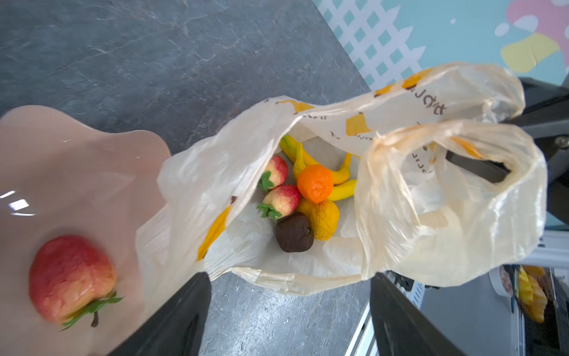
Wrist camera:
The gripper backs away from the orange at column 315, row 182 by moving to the left.
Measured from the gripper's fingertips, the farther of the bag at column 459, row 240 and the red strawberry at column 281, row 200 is the red strawberry.
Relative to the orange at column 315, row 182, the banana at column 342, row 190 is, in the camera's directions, 6.6 cm to the right, 2.0 cm down and 8.0 cm forward.
